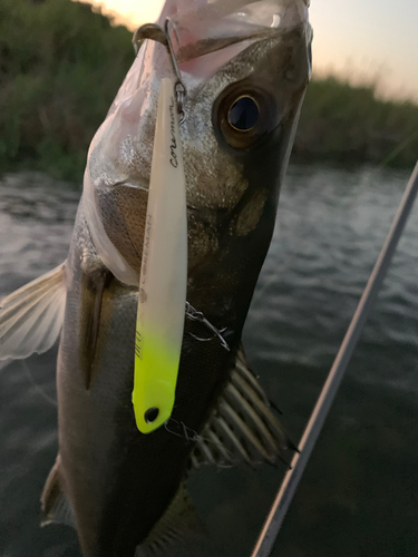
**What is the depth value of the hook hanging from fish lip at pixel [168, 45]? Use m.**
Approx. 0.184 m.

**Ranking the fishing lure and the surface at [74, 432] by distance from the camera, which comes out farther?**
The surface at [74, 432].

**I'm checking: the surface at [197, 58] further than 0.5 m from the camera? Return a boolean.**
False

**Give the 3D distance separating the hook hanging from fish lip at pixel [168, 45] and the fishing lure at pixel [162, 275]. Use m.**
Approx. 0.088 m.

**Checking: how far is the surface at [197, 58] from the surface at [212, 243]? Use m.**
Approx. 0.079 m.

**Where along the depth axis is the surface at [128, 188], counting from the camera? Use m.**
Approx. 0.219 m.

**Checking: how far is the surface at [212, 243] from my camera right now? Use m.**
Approx. 0.229 m.

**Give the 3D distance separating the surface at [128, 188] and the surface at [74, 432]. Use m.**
Approx. 0.145 m.

